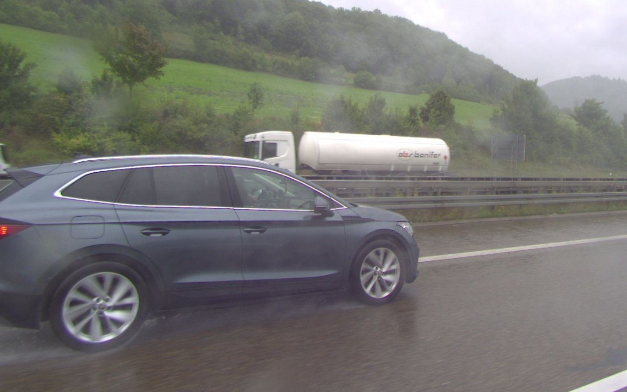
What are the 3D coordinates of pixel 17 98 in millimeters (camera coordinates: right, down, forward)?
(-19627, -6309, 31298)

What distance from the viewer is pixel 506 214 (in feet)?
45.2

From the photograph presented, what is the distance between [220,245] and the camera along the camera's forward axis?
14.1 ft

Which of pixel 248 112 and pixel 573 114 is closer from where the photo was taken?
pixel 248 112

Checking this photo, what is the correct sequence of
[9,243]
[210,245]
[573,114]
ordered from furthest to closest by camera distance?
1. [573,114]
2. [210,245]
3. [9,243]

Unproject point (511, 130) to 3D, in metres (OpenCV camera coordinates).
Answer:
(23.75, -7.51, 51.67)

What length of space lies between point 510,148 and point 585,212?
99.5 ft

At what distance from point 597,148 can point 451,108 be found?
24687 mm

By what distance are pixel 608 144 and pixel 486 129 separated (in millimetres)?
24373

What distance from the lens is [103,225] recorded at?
378cm

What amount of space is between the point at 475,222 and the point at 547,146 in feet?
155

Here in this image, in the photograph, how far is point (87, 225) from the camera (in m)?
3.77

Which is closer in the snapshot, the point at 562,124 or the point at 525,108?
the point at 525,108

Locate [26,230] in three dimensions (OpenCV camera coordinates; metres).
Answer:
(-2.18, 0.24, 3.63)

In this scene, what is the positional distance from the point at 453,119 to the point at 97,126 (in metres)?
36.2

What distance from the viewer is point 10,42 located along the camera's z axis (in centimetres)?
3079

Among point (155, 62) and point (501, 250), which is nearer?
point (501, 250)

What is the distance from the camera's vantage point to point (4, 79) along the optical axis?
30.3 metres

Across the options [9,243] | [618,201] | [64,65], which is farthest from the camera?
[64,65]

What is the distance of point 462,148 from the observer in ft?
93.7

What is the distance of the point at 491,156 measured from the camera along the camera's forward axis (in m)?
48.8

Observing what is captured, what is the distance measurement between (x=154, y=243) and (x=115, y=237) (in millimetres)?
301

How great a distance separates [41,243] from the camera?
12.1 feet
